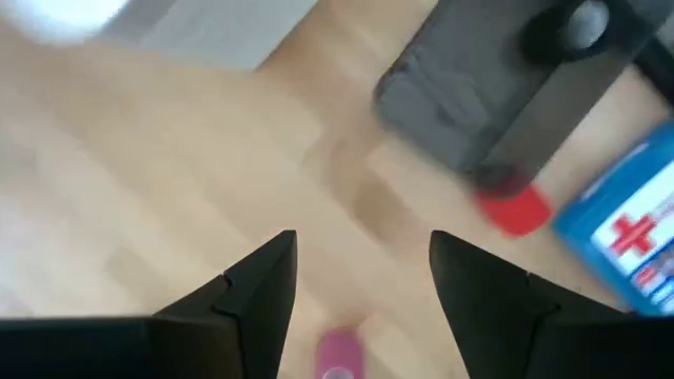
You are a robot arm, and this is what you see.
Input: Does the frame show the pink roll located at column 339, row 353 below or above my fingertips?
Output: below
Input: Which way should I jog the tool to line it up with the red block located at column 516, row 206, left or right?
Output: right
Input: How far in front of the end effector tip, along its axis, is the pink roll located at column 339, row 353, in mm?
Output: about 157 mm
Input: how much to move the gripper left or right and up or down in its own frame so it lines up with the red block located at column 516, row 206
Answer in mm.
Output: 152 mm to the right, 68 mm down
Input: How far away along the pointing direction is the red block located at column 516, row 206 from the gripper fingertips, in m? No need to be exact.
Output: about 0.19 m
